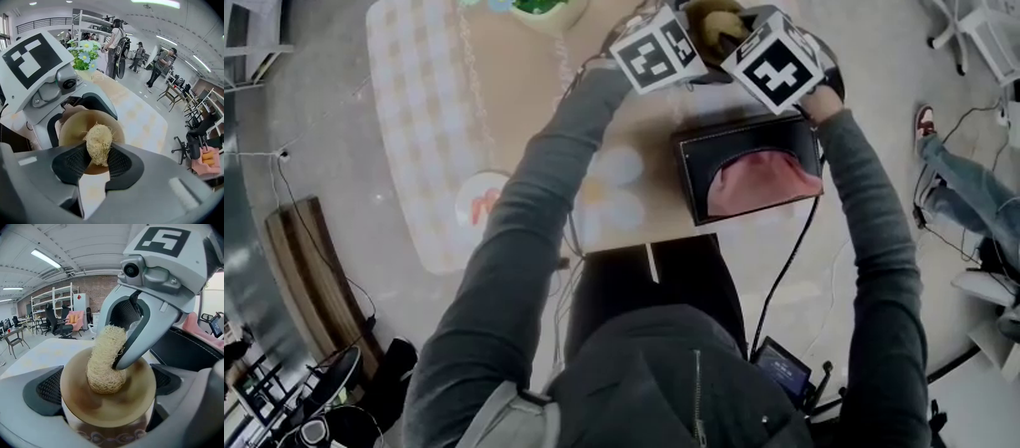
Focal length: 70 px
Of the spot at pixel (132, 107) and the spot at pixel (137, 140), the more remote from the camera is the spot at pixel (132, 107).
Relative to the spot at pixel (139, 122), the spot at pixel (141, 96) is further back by 170.2 centimeters.
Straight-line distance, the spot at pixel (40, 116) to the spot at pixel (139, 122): 25.7 centimeters.
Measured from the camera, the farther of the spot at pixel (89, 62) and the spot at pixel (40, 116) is the spot at pixel (89, 62).
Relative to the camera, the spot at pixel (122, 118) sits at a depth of 21.4 centimeters.
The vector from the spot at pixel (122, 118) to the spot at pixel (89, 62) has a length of 19.5 centimeters.
